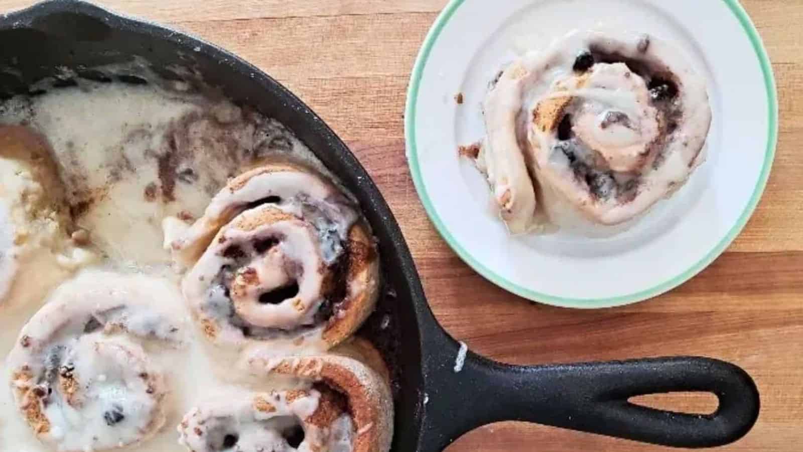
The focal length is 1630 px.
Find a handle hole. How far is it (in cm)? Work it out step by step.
Pixel: (679, 402)
Opposite edges: (627, 401), (718, 404)
Size in the image = √((718 − 627)² + (404 − 401)²) = 91 px
Actual size ≈ 4.3 cm
Distance = focal length × actual size / size in the image = 1630 × 4.3 / 91 = 77.0 cm
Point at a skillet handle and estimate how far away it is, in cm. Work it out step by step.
Pixel: (590, 399)
Opposite edges: (429, 397), (759, 404)
Size in the image = √((759 − 429)² + (404 − 397)²) = 330 px
Actual size ≈ 12.3 cm
Distance = focal length × actual size / size in the image = 1630 × 12.3 / 330 = 60.8 cm
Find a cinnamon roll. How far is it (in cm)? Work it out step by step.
Pixel: (593, 129)
Opposite edges: (488, 175), (704, 83)
Size in the image = √((704 − 488)² + (175 − 83)²) = 235 px
Actual size ≈ 10.3 cm
Distance = focal length × actual size / size in the image = 1630 × 10.3 / 235 = 71.4 cm
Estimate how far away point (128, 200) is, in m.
0.680
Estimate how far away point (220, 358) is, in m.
0.641
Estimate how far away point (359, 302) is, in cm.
63.2
